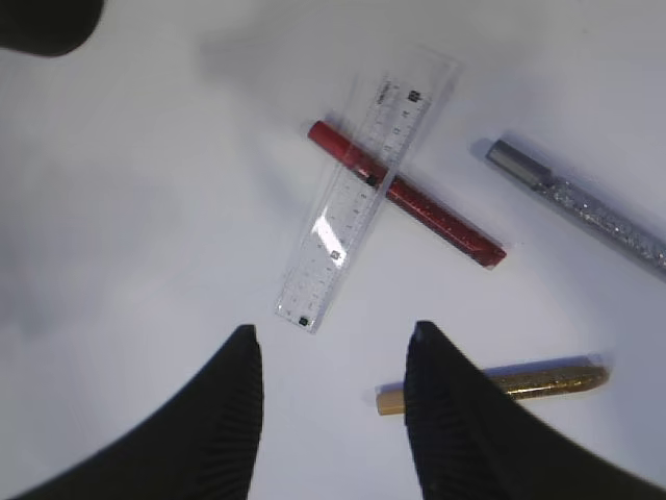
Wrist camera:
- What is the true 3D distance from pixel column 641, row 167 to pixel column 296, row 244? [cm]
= 19.3
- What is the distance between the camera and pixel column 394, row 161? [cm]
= 27.7
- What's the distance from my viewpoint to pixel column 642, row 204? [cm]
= 26.9
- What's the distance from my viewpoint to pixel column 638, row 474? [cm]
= 29.3
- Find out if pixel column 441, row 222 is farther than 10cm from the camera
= yep
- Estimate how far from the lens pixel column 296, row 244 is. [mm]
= 313
